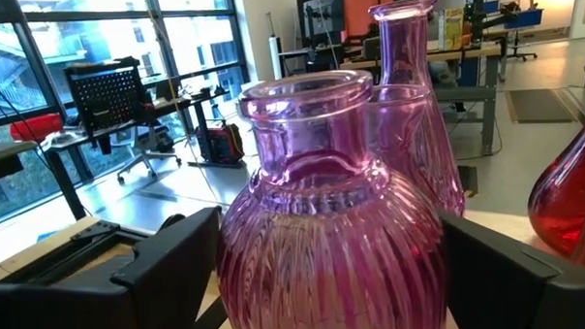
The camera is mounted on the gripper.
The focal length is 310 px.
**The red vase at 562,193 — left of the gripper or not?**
No

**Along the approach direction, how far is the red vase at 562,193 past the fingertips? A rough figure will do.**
Looks like 2in.

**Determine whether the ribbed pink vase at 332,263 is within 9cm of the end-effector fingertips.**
Yes

